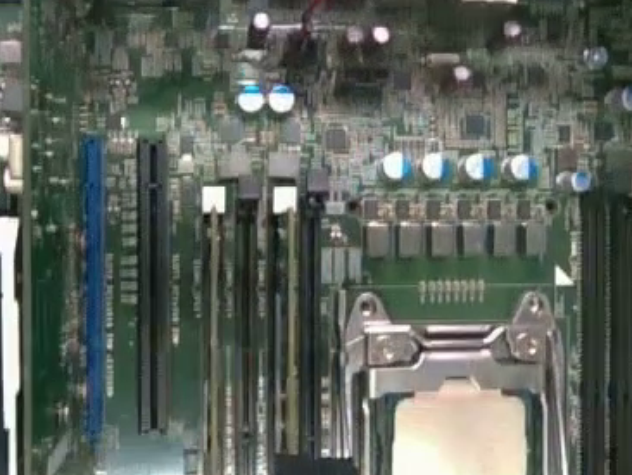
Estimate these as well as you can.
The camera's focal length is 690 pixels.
The camera is separated from pixel (31,9) by 13.9 cm.
Judging by eye, the processor at (461,448) is 22.0 cm from the camera.
Pixel (189,135) has a depth from the camera of 21.2 cm.
Judging by eye, pixel (163,254) is 21.0 cm from the camera.
Going straight from the processor at (461,448) to pixel (31,9) covers 17.5 cm.
